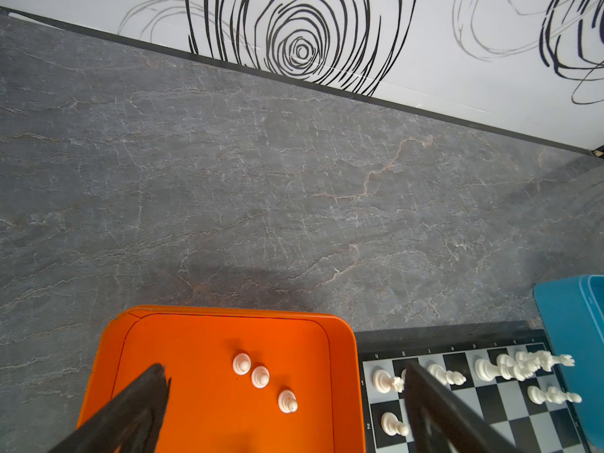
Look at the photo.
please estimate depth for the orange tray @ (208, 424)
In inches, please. Estimated at 7.7 inches.
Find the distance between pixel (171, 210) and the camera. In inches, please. It's about 10.0 inches away.
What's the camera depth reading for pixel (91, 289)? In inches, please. Close to 8.1 inches.
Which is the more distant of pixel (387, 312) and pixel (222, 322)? Pixel (387, 312) is further.
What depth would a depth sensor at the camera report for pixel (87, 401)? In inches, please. I'd say 5.4 inches.
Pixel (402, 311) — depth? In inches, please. Its depth is about 11.8 inches.
